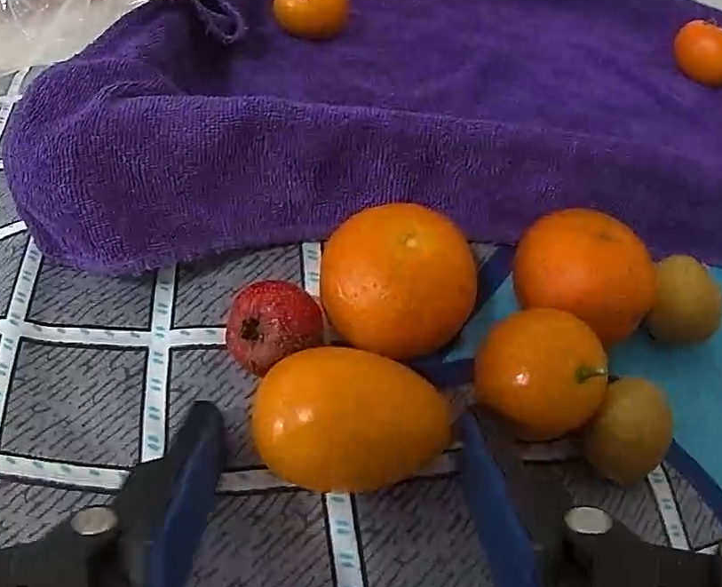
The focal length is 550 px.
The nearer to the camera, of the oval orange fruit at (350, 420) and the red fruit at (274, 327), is the oval orange fruit.
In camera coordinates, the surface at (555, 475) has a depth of 12.0 centimetres.
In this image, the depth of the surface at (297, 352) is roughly 12.1 centimetres.
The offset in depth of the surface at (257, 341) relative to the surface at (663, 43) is -15.4 centimetres.
